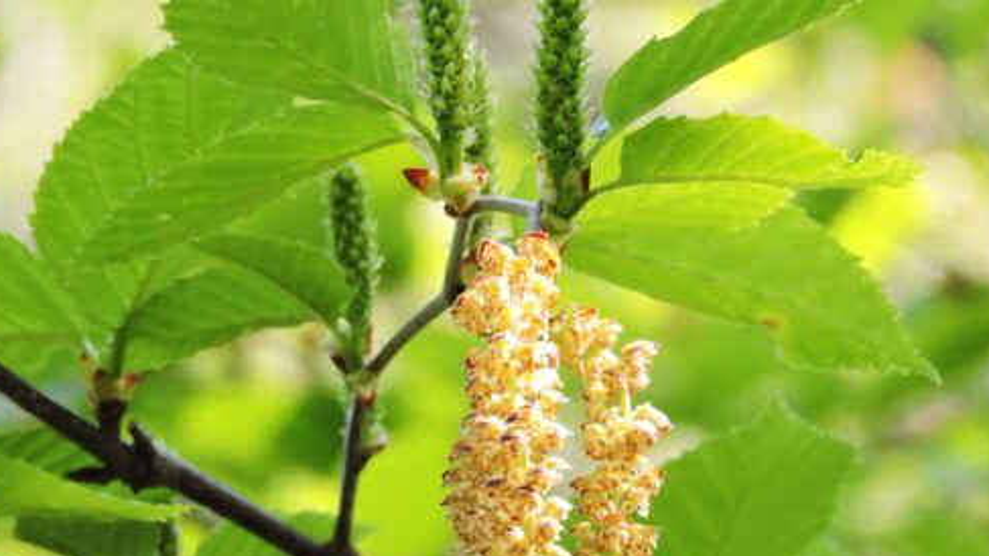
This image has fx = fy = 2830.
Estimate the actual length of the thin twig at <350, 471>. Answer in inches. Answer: 0.8
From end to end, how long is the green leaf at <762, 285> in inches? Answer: 1.8
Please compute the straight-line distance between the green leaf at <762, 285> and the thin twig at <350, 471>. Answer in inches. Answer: 2.2
